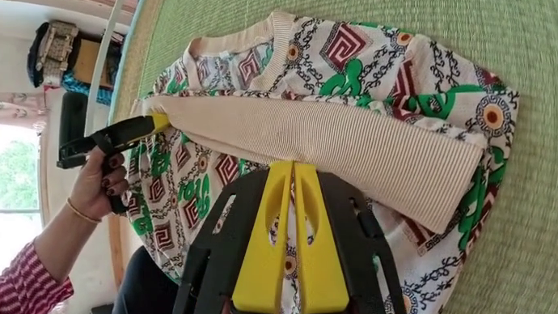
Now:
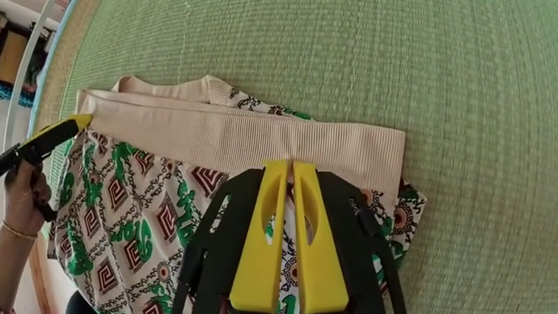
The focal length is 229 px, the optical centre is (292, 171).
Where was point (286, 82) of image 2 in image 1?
[350, 2]
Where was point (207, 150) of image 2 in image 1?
[273, 78]
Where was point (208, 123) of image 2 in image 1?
[273, 53]
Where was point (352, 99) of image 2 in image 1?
[421, 4]
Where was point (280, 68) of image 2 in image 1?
out of view
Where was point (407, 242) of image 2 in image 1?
[509, 154]
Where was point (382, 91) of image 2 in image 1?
out of view
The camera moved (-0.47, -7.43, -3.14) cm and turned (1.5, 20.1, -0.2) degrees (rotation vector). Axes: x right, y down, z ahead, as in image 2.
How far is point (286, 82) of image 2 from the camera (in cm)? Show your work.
Match in image 1: (350, 2)
Lens distortion: too large to triangulate
Depth by eye ≈ 24.5 cm
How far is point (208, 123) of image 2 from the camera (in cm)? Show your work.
Match in image 1: (273, 53)
Lens distortion: too large to triangulate
Depth by eye ≈ 25.9 cm
